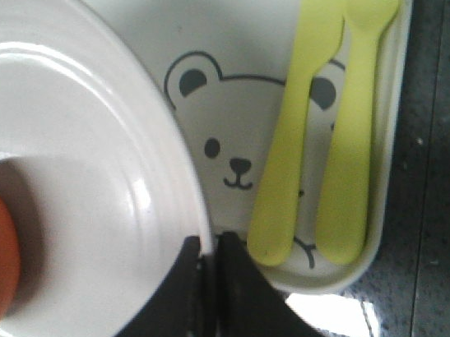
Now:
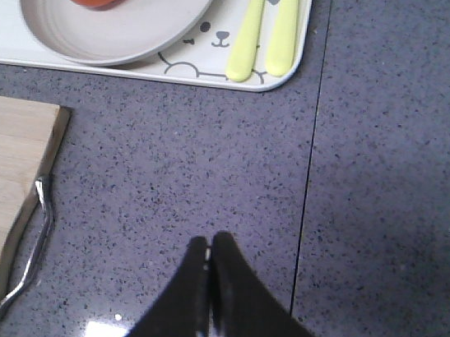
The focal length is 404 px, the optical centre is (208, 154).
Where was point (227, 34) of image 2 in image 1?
[248, 164]
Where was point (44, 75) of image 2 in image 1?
hidden
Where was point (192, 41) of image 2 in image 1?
hidden
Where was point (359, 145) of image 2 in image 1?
out of view
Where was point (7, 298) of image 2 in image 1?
out of view
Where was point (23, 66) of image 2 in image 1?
out of view
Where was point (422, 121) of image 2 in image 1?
out of view
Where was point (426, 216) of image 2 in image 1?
out of view
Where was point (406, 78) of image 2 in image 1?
out of view
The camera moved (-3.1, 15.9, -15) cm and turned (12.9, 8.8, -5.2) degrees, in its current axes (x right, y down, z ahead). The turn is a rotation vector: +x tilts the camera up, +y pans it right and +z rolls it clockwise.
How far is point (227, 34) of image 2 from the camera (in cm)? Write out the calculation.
In image 1: (248, 164)
Lens distortion: small
Without the rotation = (248, 164) rotated by (-12.9, -8.8, 5.2) degrees = (181, 258)
Parallax in y = 258 - 34 = 224 px
Pixels from centre = 258 - 154 = 104 px
Depth = (focal length · move down - pixels from centre · move ahead) / parallax = (404 · 15.9 - 104 · (-15)) / 224 = (6423.6 - (-1560)) / 224 = 7983.6 / 224 = 35.6 cm
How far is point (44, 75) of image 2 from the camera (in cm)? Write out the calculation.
In image 1: hidden, so can't triangulate
Estimated depth ≈ 38.5 cm
